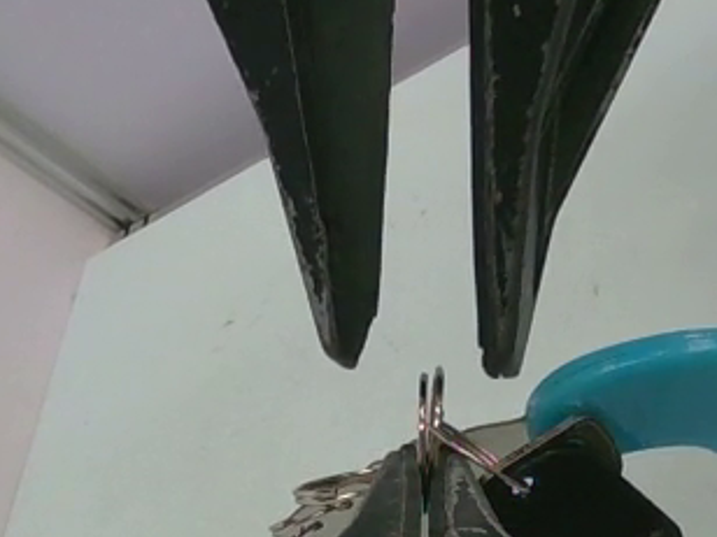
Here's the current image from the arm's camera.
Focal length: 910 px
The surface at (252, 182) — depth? 0.800 m.
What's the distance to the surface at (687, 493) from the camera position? 0.386 m.
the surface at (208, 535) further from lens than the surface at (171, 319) No.
